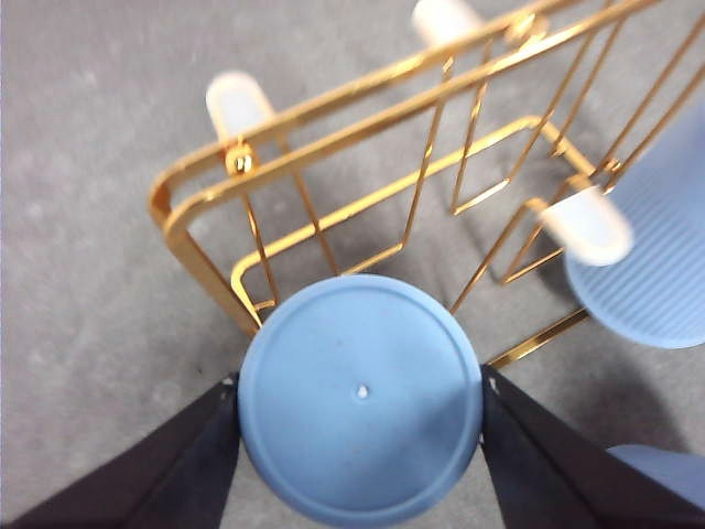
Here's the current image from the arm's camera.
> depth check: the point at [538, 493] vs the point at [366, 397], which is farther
I think the point at [366, 397].
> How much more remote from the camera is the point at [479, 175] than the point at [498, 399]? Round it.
Estimated 22 cm.
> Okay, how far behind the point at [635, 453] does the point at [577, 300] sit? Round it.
It's 5 cm farther away.
